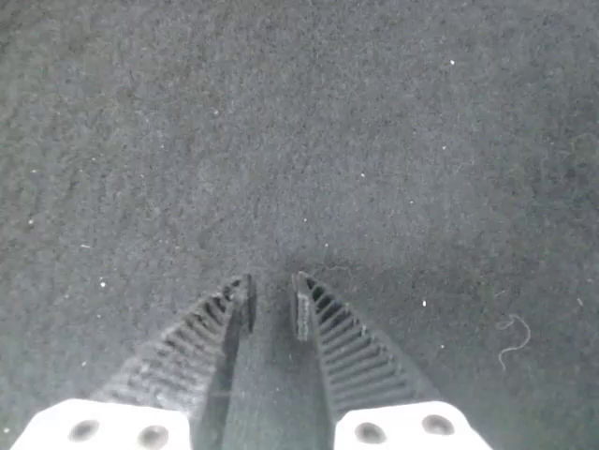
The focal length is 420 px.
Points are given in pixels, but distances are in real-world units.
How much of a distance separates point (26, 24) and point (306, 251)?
0.402ft

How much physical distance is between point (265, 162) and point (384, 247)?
48 millimetres

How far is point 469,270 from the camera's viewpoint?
138mm

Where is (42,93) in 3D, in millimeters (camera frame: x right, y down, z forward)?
(-85, -43, 143)

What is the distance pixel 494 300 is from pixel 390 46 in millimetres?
90

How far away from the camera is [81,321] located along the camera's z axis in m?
0.139

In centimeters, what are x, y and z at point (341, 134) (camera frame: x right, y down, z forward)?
(1.5, -2.9, 14.2)

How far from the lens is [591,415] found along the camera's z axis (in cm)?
13.0

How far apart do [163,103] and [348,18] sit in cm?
6.8

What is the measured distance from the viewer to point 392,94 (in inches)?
5.62

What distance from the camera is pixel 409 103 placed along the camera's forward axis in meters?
0.143

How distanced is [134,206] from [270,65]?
6.6 centimetres

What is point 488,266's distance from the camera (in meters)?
0.138

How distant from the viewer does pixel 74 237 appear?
0.141 metres

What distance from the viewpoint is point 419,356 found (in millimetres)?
133

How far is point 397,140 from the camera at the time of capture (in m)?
0.142

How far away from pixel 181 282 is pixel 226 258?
0.017 meters

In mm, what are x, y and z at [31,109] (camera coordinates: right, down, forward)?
(-88, -37, 143)
